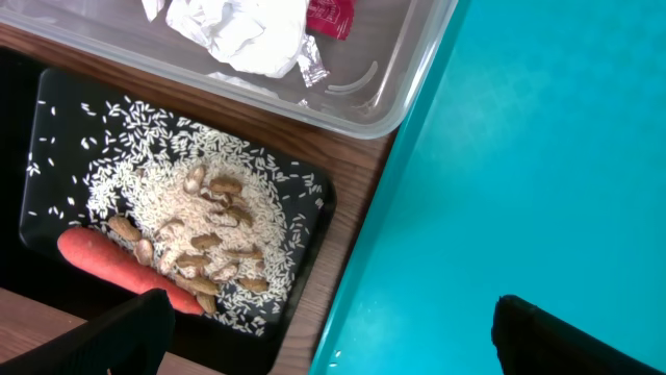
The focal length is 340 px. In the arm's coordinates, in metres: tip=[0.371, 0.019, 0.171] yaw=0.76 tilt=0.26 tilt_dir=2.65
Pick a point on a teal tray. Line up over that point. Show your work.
Teal tray: pixel (518, 207)
Spot straight below the gripper: (352, 185)
Error right in the image ≈ 0.129 m
Error up in the image ≈ -0.014 m
Image right, in the arm's axes = (cos(yaw), sin(yaw)) = (cos(0.76), sin(0.76)) = (0.725, 0.689)
Image up, in the arm's axes = (-sin(yaw), cos(yaw)) = (-0.689, 0.725)
Move = error right × image right + error up × image up = 0.129 × (0.725, 0.689) + (-0.014) × (-0.689, 0.725) = (0.103, 0.079) m
Goal = tip + move = (0.371, 0.019) + (0.103, 0.079) = (0.474, 0.098) m
Distance to move = √(0.103² + 0.079²) = 0.130 m
Already lined up (within 0.02 m)? 0.130 ≥ 0.02, so no
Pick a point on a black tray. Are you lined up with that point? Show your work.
Black tray: pixel (37, 275)
Spot straight below the gripper: (352, 185)
Error right in the image ≈ -0.277 m
Error up in the image ≈ -0.088 m
Image right, in the arm's axes = (cos(yaw), sin(yaw)) = (cos(0.76), sin(0.76)) = (0.725, 0.689)
Image up, in the arm's axes = (-sin(yaw), cos(yaw)) = (-0.689, 0.725)
Move = error right × image right + error up × image up = -0.277 × (0.725, 0.689) + (-0.088) × (-0.689, 0.725) = (-0.140, -0.255) m
Goal = tip + move = (0.371, 0.019) + (-0.140, -0.255) = (0.231, -0.236) m
Distance to move = √((-0.140)² + (-0.255)²) = 0.291 m
Lined up (within 0.02 m)? 0.291 ≥ 0.02, so no
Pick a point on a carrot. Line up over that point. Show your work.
Carrot: pixel (88, 250)
Spot straight below the gripper: (352, 185)
Error right in the image ≈ -0.216 m
Error up in the image ≈ -0.058 m
Image right, in the arm's axes = (cos(yaw), sin(yaw)) = (cos(0.76), sin(0.76)) = (0.725, 0.689)
Image up, in the arm's axes = (-sin(yaw), cos(yaw)) = (-0.689, 0.725)
Move = error right × image right + error up × image up = -0.216 × (0.725, 0.689) + (-0.058) × (-0.689, 0.725) = (-0.117, -0.191) m
Goal = tip + move = (0.371, 0.019) + (-0.117, -0.191) = (0.254, -0.172) m
Distance to move = √((-0.117)² + (-0.191)²) = 0.224 m
Already lined up (within 0.02 m)? 0.224 ≥ 0.02, so no
